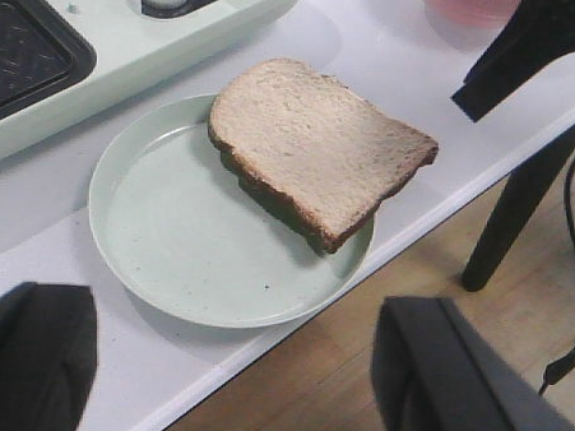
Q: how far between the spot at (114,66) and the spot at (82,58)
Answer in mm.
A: I get 22mm.
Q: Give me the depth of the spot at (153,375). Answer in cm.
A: Close to 35.1cm.
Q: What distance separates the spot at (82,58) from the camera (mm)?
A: The spot at (82,58) sits about 402mm away.
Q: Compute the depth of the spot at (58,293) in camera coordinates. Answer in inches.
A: Somewhere near 4.2in.
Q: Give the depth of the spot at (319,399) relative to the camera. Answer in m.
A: I'd estimate 1.169m.
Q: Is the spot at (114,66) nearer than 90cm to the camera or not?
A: yes
